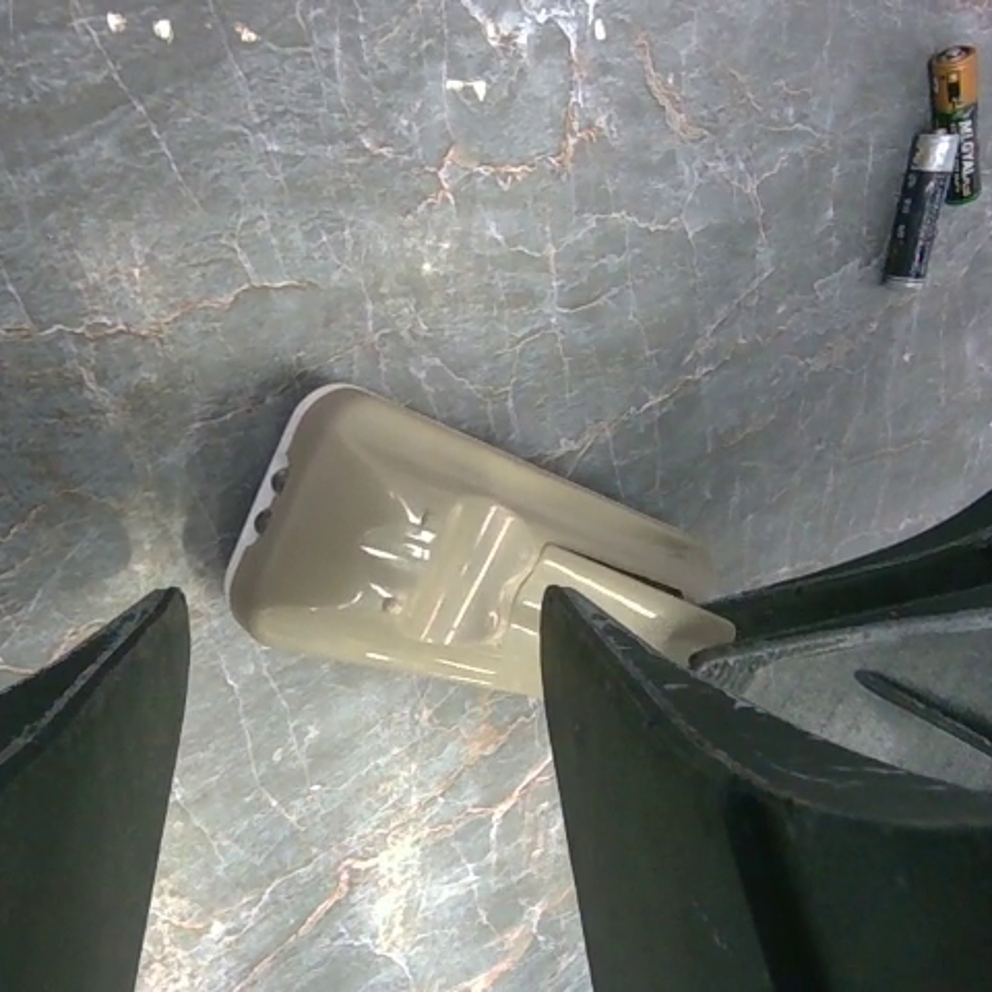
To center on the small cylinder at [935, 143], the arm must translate right.
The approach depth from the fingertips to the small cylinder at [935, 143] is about 143 mm.
